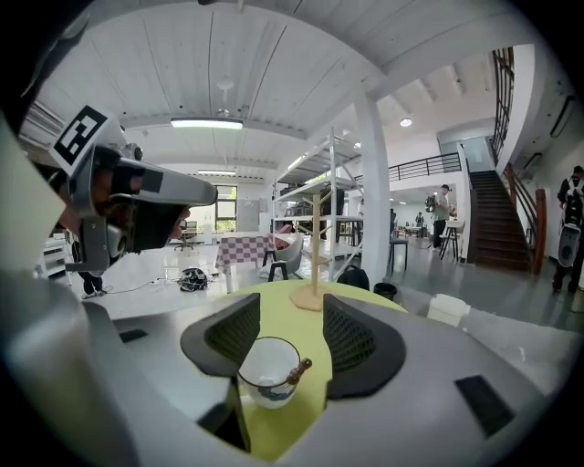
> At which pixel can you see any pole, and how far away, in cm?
[316, 260], 42 centimetres
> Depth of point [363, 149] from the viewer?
138 centimetres.
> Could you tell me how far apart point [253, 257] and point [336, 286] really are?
143 centimetres.
